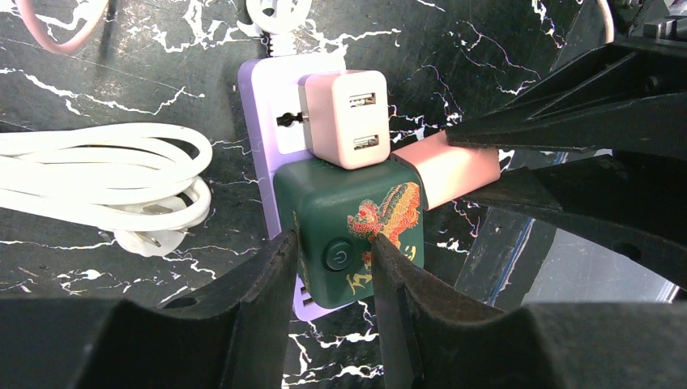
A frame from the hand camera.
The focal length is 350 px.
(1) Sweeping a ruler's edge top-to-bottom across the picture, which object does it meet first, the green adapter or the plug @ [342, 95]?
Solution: The plug
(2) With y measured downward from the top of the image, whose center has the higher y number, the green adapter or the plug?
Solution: The green adapter
